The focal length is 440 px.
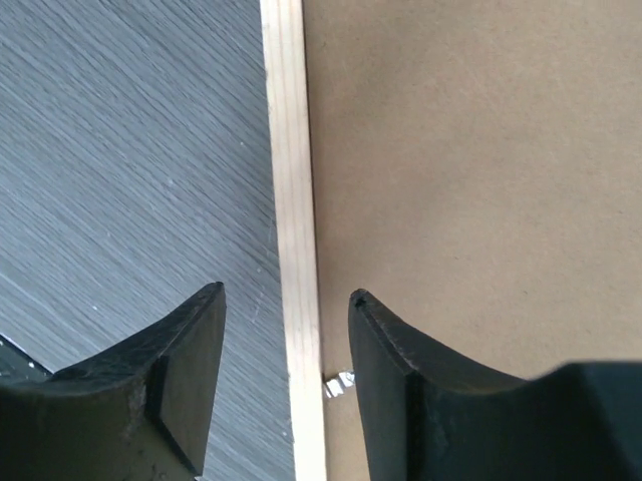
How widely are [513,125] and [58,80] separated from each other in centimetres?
18.8

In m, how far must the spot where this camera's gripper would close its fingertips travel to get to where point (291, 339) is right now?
0.047

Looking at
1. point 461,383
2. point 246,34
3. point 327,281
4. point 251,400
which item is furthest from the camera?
point 251,400

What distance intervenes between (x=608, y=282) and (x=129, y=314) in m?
0.221

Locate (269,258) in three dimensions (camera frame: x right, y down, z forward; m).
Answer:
(-0.024, 0.008, 0.197)

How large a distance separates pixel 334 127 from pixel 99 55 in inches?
3.98

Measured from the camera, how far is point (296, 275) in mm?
181

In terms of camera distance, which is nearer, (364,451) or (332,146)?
(332,146)

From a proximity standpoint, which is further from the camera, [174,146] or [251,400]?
[251,400]

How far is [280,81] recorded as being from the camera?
161mm

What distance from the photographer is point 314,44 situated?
0.168 m

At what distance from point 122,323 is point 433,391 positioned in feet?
0.599

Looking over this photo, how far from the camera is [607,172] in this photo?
0.184 m

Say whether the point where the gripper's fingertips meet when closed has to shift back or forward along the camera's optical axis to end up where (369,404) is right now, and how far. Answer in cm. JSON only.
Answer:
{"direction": "back", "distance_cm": 3.6}

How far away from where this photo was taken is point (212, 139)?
18.2cm

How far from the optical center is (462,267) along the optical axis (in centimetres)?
19.4

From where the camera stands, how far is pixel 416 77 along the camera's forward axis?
0.565 ft

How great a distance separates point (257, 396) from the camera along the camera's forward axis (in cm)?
21.8

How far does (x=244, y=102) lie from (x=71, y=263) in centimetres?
11.1

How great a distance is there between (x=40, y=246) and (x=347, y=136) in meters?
0.151

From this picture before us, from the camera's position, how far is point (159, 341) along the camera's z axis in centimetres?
9.3

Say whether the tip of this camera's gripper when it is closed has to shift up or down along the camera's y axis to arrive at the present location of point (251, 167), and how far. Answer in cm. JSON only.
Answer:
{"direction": "up", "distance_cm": 5.1}

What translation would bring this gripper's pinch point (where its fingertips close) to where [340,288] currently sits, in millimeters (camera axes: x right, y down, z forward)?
(21, 1, 45)

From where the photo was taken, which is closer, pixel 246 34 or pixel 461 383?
pixel 461 383

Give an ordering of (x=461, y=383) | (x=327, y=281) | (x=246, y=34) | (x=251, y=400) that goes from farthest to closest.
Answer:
(x=251, y=400) → (x=327, y=281) → (x=246, y=34) → (x=461, y=383)

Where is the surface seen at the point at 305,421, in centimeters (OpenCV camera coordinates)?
(-0.8, 8.6, 20.4)

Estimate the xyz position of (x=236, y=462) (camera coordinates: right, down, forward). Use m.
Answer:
(-0.046, 0.120, 0.229)
